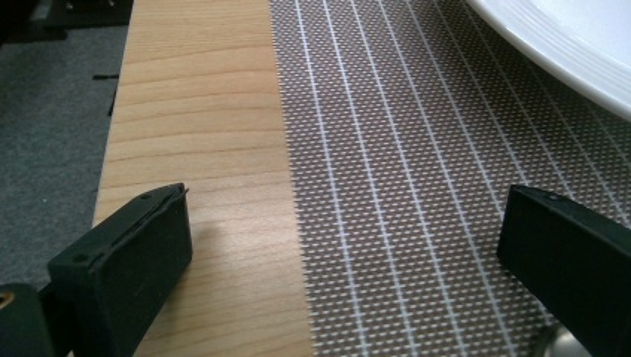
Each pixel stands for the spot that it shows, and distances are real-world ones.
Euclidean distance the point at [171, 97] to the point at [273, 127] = 4 centimeters.
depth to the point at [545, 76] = 13 centimeters.
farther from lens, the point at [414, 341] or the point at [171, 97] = The point at [171, 97].
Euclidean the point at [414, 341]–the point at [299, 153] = 7 centimeters.
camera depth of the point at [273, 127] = 12 centimeters.
